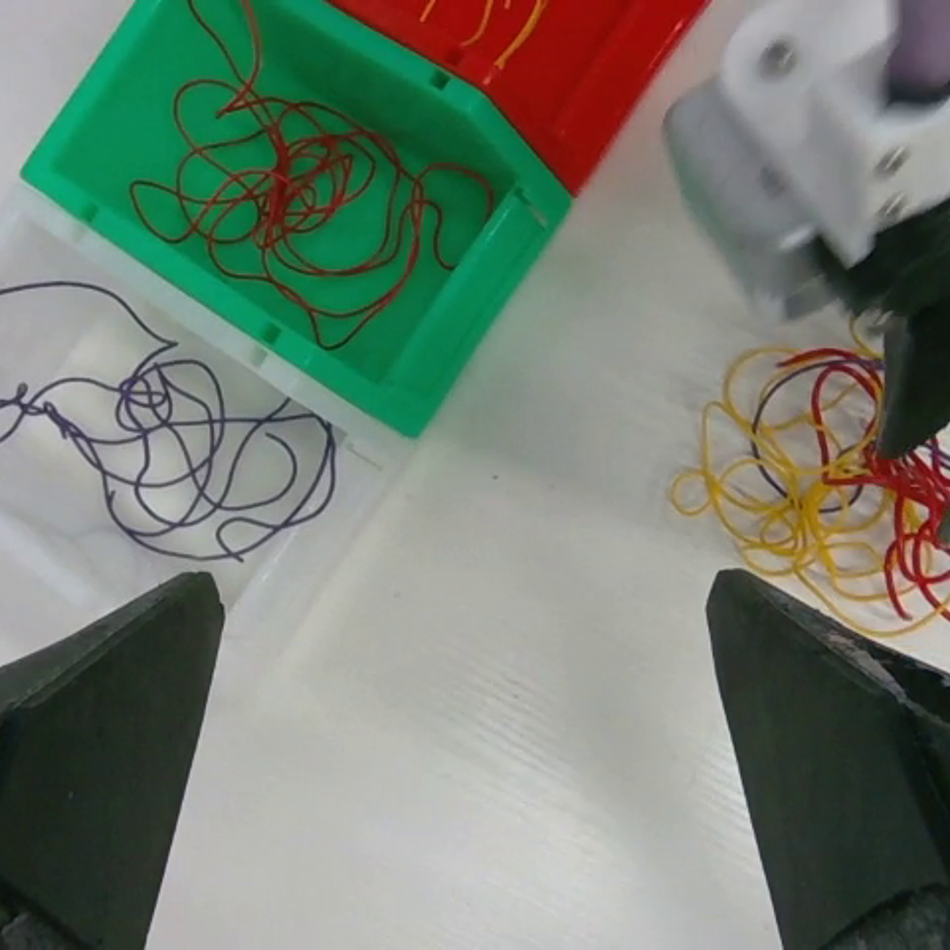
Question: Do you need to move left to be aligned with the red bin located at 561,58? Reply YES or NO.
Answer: NO

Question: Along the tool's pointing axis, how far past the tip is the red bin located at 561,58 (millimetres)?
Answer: 303 mm

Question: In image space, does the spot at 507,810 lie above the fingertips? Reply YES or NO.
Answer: NO

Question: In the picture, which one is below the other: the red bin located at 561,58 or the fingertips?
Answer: the fingertips

